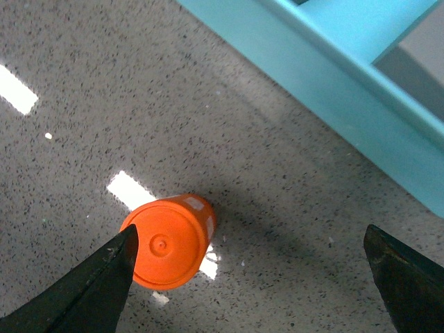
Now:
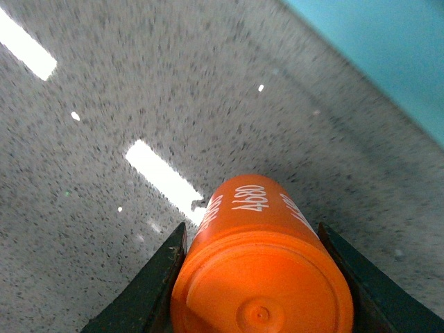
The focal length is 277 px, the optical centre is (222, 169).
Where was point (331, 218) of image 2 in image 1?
[272, 213]
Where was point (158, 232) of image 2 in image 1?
hidden
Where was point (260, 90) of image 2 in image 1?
[206, 108]
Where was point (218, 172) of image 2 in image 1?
[173, 178]
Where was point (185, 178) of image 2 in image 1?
[145, 185]
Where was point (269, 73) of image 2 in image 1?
[213, 94]
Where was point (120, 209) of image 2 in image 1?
[88, 215]
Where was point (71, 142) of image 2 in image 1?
[44, 158]
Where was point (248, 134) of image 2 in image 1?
[197, 145]
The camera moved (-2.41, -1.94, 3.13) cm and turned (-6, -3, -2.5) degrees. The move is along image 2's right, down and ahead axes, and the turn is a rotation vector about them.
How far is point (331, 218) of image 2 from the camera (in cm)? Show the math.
Match in image 1: (272, 213)
Lens distortion: small
Without the rotation = (272, 213) rotated by (6, 3, 2.5) degrees = (285, 186)
Shift in x = 285 - 331 = -46 px
Pixels from centre = 285 - 222 = 63 px
Depth = (focal length × move right - pixels from centre × move ahead) / shift = (277 × (-2.41) - 63 × 3.13) / (-46) = (-667.57 - 197.19) / (-46) = -864.76 / (-46) = 18.8 cm
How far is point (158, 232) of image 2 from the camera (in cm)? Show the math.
Match in image 1: hidden, so can't triangulate
Depth ≈ 19.7 cm
